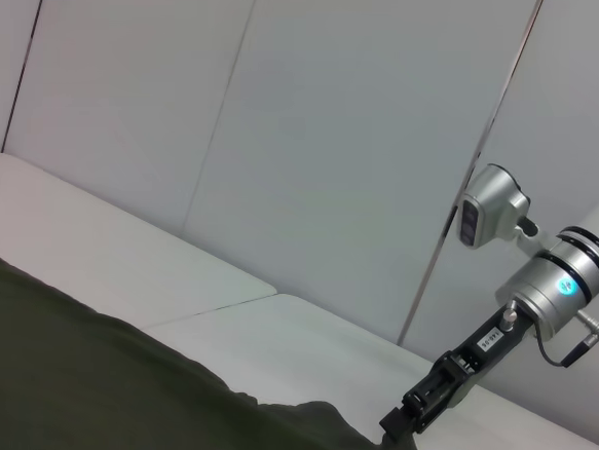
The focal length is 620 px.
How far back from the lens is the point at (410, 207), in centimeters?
It's about 83.4 centimeters away.
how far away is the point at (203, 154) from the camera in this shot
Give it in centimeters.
About 95.2 centimeters from the camera.
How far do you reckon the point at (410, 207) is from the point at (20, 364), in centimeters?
Close to 53.1 centimeters.
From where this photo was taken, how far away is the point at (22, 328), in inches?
19.7 inches or so.
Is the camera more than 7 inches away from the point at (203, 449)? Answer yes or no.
yes
